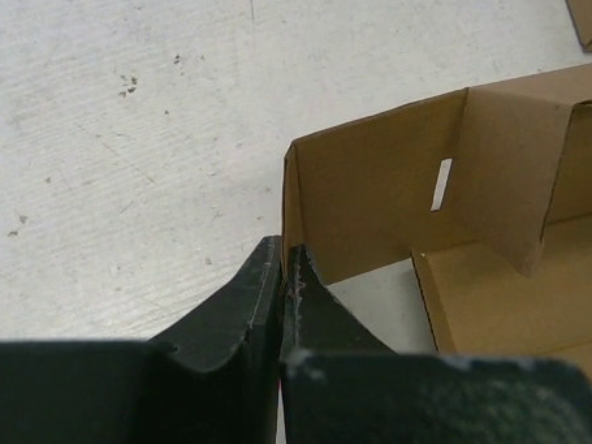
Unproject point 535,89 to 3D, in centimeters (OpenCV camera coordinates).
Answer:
(6.6, -3.7, 13.8)

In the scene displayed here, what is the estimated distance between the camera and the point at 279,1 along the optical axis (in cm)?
25.2

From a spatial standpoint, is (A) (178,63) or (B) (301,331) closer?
(B) (301,331)

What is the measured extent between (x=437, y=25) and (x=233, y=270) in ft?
0.518

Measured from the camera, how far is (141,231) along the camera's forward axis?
21.8 centimetres

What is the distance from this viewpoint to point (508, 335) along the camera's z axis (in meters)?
0.210

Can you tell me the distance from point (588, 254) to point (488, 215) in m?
0.090

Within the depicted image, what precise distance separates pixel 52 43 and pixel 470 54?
0.204m

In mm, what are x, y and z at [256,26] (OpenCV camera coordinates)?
(-19, -96, 248)

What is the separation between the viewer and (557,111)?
124 mm

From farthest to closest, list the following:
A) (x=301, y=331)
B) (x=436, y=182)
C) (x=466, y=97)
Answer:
(x=436, y=182)
(x=466, y=97)
(x=301, y=331)

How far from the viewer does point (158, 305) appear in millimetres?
209

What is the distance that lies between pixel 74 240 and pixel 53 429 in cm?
20.1

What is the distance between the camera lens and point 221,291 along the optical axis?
0.104 m

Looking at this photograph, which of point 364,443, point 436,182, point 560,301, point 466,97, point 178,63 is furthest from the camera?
point 178,63

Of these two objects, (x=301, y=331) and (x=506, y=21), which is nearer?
(x=301, y=331)

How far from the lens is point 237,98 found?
0.237 metres

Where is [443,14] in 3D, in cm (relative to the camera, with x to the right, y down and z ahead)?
(7.5, -10.5, 25.3)

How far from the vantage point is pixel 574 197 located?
215 millimetres

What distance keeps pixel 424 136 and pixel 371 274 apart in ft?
0.235

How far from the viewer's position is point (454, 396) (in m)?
0.032

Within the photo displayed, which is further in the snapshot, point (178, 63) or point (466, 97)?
point (178, 63)

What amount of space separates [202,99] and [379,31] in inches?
3.69
